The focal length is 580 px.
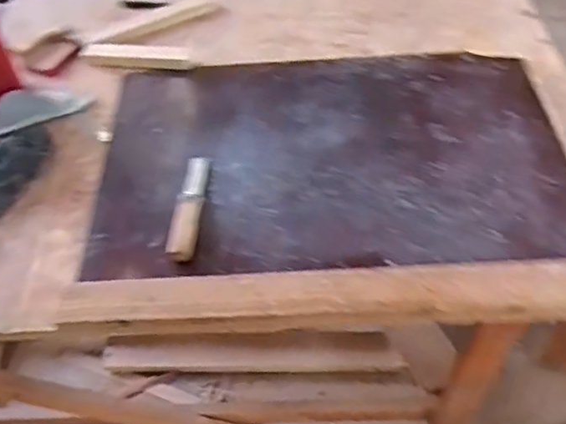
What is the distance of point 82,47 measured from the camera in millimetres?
1091

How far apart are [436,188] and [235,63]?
0.429 meters

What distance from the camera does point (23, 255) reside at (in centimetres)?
76.5

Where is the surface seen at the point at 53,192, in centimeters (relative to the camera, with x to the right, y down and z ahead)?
(-34.1, -2.7, 84.2)

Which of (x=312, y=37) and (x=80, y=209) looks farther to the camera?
(x=312, y=37)

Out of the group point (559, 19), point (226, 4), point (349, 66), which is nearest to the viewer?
point (349, 66)

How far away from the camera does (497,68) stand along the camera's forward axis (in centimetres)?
98.1

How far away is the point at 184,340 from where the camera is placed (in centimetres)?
151.2

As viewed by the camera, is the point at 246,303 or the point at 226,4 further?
the point at 226,4

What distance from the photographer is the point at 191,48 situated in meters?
1.048

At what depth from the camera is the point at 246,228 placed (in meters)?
0.779

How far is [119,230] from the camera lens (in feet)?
2.550

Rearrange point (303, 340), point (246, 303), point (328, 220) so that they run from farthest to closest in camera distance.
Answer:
point (303, 340)
point (328, 220)
point (246, 303)

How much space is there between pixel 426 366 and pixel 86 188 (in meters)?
0.823

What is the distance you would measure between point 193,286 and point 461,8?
70.6 centimetres

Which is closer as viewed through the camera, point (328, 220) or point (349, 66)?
point (328, 220)

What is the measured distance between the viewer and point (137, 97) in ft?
3.199

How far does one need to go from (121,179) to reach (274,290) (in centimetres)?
31.4

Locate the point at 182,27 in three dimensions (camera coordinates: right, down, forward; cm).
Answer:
(-19.0, -34.1, 109.9)

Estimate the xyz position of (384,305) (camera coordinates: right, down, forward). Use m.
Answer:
(0.120, 0.113, 0.691)

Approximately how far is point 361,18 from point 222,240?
54.4 cm

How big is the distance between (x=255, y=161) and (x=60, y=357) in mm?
876

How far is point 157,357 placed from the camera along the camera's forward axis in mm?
1477
